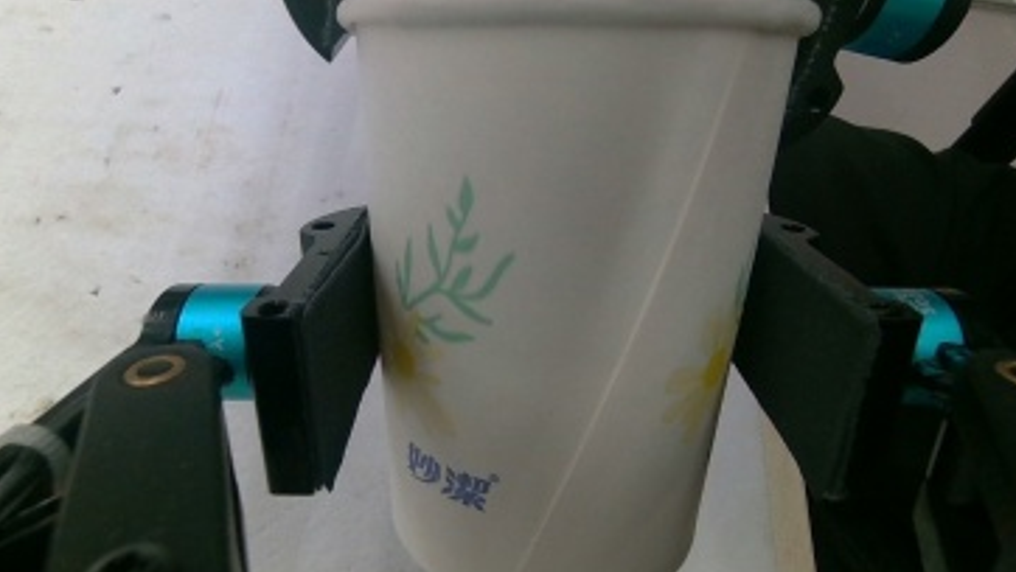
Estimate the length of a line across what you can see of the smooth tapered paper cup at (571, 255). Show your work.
Real span ~ 4.7 cm
Endpoints: (376, 278), (755, 235)
Span in the image = sqrt((755 - 376)**2 + (278 - 235)**2) = 381 px
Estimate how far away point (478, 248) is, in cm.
6.6
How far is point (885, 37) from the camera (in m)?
0.091
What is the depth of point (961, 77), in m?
0.937
